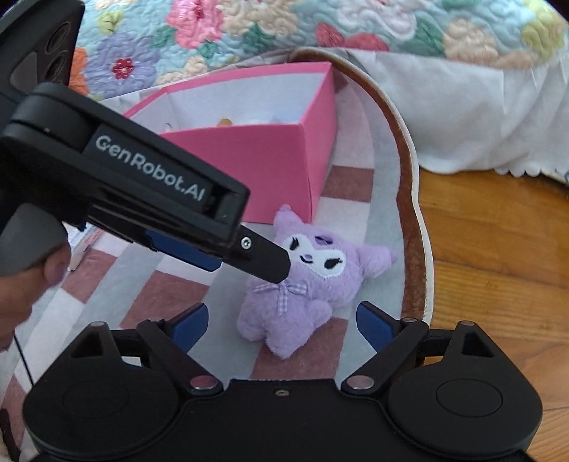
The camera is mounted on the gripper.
[INFO] farthest of point [294, 379] and point [139, 348]: point [294, 379]
[INFO] point [267, 414]–point [294, 379] distance (centimetres): 12.5
[INFO] point [448, 271] depth estimate (centimetres): 20.4
